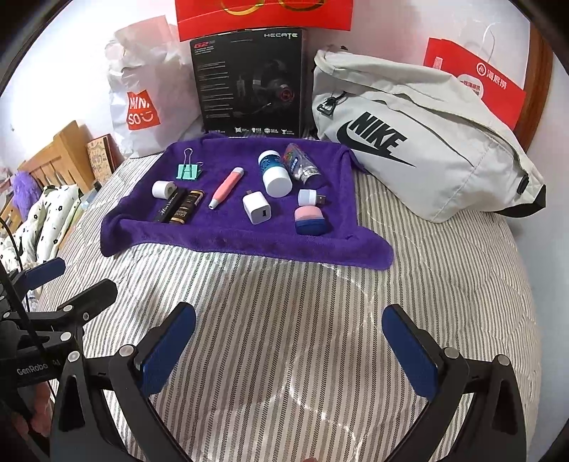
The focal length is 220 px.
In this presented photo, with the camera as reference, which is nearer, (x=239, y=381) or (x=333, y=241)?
(x=239, y=381)

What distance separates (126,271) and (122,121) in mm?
336

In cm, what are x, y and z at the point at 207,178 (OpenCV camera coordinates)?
(-13.2, -10.3, 32.9)

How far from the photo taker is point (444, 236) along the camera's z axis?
26.6 centimetres

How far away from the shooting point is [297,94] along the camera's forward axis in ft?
1.080

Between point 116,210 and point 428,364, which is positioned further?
point 116,210

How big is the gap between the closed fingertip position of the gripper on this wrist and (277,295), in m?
0.096

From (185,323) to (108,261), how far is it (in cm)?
26.3

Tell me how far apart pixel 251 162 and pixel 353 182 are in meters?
0.175

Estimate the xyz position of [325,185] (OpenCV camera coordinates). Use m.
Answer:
(0.053, -0.083, 0.312)

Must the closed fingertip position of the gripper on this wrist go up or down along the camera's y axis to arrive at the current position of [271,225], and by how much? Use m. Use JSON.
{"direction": "up", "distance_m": 0.056}

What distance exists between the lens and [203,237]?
23.1 centimetres

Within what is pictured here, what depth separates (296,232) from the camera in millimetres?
262

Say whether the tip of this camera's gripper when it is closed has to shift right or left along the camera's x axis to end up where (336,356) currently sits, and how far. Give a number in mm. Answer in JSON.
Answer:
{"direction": "right", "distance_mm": 43}

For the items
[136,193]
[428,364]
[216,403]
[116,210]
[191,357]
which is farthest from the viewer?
[136,193]

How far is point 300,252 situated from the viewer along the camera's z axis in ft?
0.753

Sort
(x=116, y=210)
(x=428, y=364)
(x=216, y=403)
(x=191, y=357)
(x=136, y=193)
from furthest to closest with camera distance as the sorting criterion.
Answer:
(x=136, y=193), (x=116, y=210), (x=191, y=357), (x=216, y=403), (x=428, y=364)

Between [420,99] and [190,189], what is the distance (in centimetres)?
37.2

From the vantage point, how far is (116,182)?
1.177ft

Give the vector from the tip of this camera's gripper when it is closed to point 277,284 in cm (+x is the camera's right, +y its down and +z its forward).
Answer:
(-1.3, 0.8, 10.0)

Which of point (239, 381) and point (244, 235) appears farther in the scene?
point (244, 235)

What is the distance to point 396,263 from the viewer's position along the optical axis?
0.241 m

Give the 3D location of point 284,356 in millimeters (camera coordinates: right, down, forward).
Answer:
(-4, 107, 184)

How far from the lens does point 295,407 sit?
15.4 cm

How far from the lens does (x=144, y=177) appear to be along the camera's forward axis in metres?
0.295

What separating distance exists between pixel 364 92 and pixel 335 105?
5.7 centimetres

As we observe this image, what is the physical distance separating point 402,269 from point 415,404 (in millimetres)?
158
